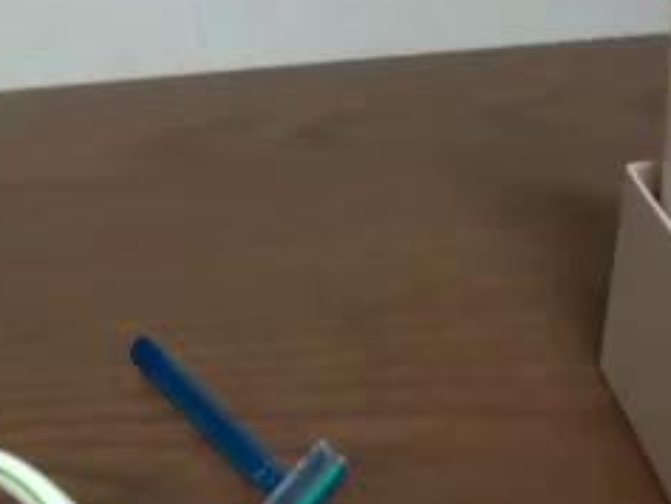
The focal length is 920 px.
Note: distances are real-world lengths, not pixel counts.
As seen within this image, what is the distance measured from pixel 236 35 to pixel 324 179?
0.158m

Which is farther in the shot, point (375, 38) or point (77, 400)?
point (375, 38)

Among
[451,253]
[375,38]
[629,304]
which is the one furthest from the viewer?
[375,38]

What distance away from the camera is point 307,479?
311 millimetres

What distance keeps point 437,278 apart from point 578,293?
0.205 feet

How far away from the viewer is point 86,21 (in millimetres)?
579

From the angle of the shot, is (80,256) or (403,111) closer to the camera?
(80,256)

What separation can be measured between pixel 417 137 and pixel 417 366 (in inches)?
7.60

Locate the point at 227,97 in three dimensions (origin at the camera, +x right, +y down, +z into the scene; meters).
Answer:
(-0.067, -0.097, 0.577)

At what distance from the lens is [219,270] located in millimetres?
426

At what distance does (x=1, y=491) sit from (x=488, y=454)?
0.169 m

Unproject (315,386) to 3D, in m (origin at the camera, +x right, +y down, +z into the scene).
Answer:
(-0.007, 0.052, 0.361)

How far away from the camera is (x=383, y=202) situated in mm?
468

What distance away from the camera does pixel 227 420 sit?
33.9 centimetres

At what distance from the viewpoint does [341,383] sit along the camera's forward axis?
362 mm

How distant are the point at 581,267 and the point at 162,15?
1.047 ft

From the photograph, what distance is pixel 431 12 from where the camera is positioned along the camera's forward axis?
0.602 metres

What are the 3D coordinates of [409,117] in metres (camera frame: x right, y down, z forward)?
(0.045, -0.081, 0.545)

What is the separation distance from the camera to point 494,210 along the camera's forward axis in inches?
17.96

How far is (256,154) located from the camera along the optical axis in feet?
1.695

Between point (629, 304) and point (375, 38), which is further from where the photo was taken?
point (375, 38)

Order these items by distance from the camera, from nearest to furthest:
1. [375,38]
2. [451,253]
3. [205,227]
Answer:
[451,253] < [205,227] < [375,38]

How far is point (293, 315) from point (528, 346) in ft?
0.328
